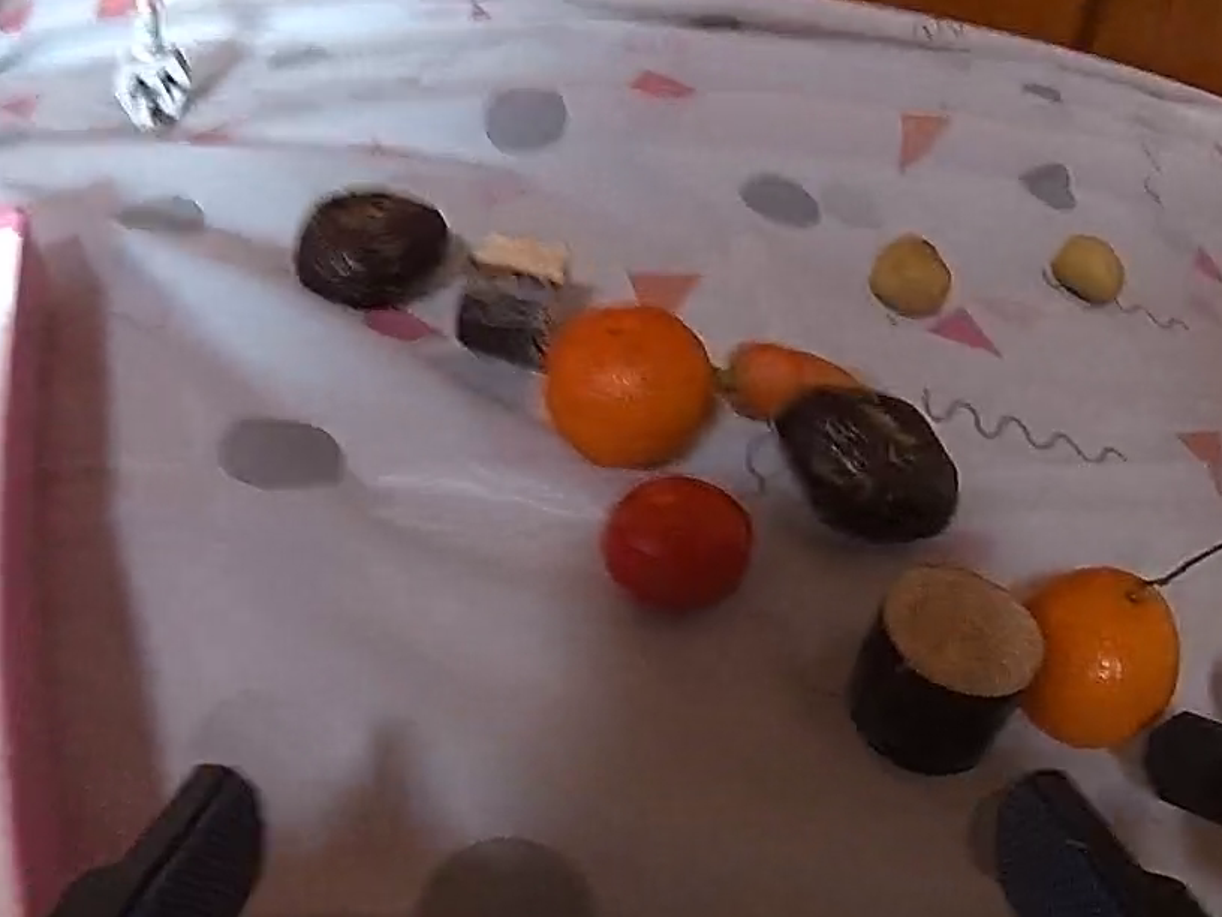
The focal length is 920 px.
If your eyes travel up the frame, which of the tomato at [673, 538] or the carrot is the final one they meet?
The carrot.
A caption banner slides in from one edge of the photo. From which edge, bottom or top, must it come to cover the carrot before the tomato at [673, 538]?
Top.
